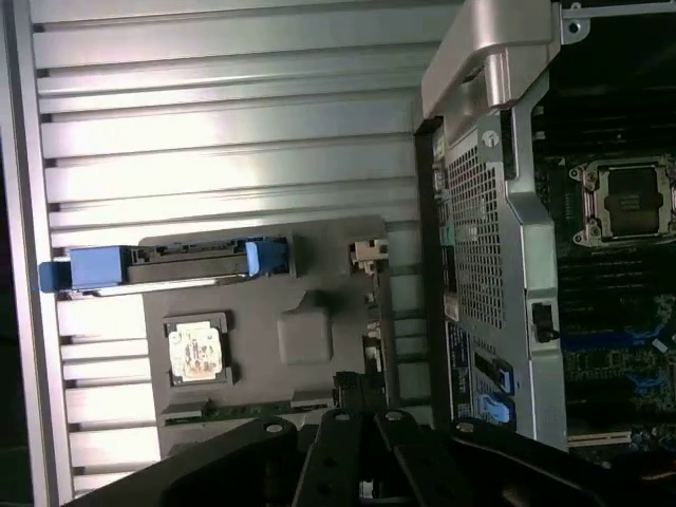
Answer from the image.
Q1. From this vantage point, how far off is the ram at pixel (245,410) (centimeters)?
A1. 35.9 centimeters

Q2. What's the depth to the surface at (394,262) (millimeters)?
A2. 372 millimeters

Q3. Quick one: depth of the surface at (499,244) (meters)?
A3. 0.232 meters

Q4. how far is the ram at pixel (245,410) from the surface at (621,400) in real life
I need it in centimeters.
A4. 32.8 centimeters

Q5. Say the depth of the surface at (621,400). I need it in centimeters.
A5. 35.9 centimeters

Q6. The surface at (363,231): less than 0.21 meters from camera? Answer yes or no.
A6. No

